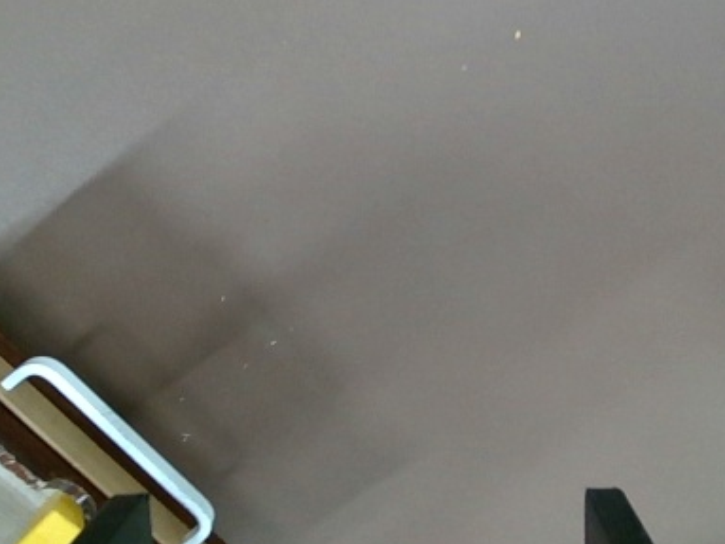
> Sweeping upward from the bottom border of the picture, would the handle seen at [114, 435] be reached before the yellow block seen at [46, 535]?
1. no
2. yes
1
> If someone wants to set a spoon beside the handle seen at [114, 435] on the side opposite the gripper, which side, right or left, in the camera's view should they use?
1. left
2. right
1
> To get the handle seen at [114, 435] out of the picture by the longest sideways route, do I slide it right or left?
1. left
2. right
2
